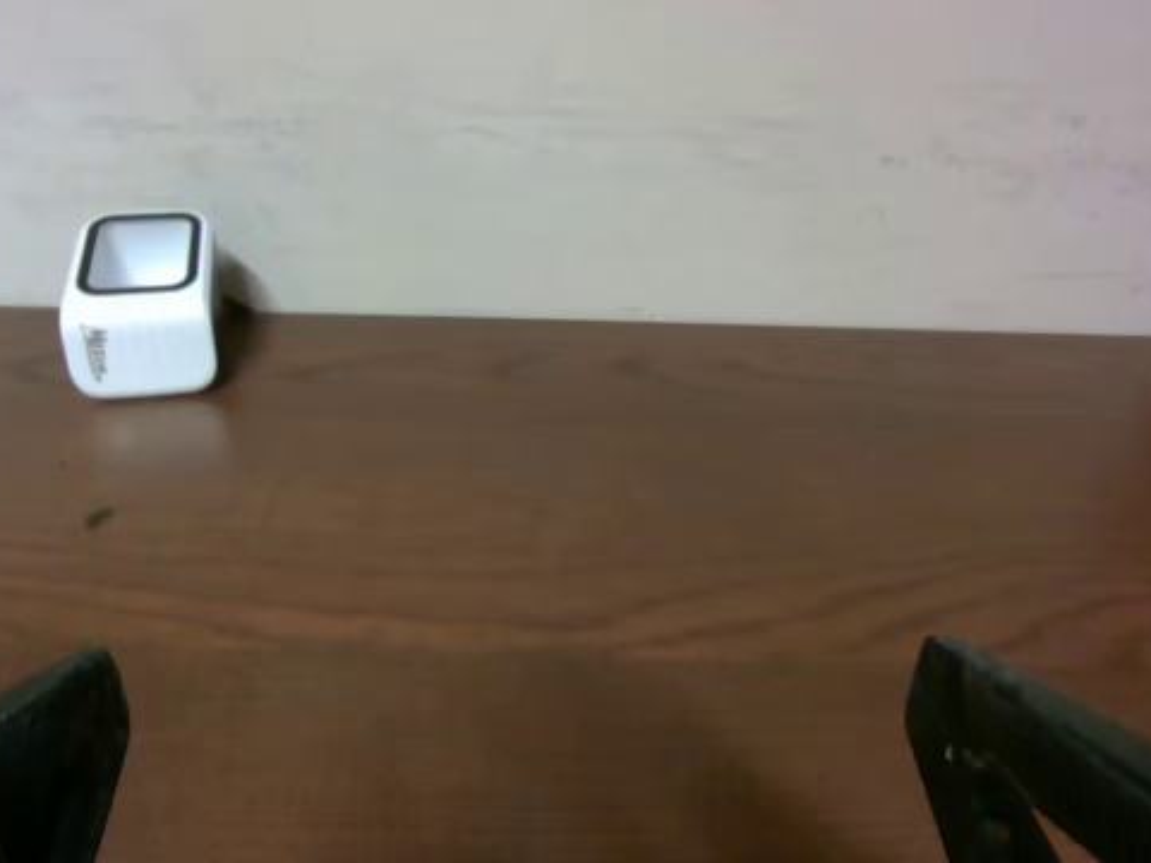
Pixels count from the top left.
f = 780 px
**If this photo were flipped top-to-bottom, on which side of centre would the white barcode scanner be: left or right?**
left

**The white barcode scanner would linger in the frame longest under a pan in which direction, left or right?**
left

